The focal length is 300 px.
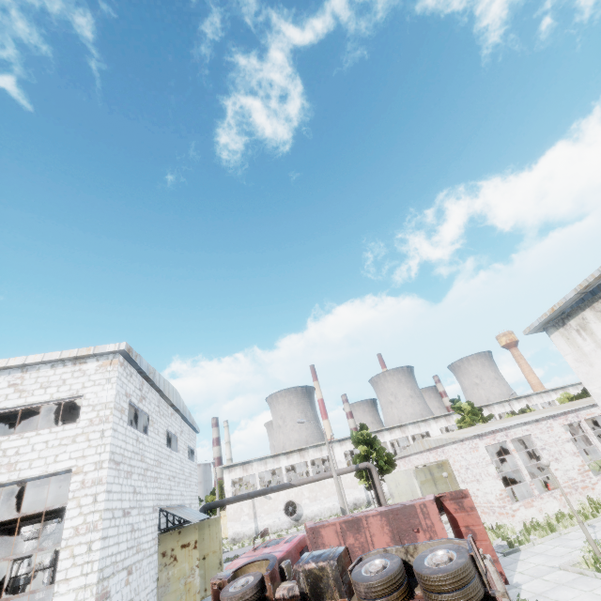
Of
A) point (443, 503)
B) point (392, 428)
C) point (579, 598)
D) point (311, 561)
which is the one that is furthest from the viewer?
point (392, 428)

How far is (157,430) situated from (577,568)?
737 inches

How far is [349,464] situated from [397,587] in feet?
163

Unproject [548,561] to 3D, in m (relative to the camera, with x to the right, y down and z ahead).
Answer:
(10.02, 10.51, 12.12)

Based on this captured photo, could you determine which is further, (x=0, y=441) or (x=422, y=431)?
(x=422, y=431)

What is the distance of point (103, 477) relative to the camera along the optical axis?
10211mm

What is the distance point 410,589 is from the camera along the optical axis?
6.88m

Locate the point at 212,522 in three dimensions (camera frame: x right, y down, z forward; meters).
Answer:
(-5.99, 15.15, 20.50)

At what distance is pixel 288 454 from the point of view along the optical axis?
47906 mm

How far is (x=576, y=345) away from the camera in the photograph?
37.5 ft

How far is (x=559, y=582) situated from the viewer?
10.4 m

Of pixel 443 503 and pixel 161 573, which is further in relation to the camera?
pixel 161 573

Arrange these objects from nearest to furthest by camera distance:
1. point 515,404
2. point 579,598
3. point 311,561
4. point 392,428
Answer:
point 311,561, point 579,598, point 392,428, point 515,404

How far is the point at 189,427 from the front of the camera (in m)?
25.2

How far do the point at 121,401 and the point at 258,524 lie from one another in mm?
41161

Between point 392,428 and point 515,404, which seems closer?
point 392,428

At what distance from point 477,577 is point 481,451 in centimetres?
1542

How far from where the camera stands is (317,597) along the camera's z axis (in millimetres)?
7762

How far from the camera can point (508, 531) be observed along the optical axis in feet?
51.8

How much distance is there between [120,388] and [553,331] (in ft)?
58.3

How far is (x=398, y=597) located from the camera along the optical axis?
6.55 meters

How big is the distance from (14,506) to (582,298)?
3848cm

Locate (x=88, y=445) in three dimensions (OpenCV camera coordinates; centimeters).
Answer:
(-751, 515, 1066)
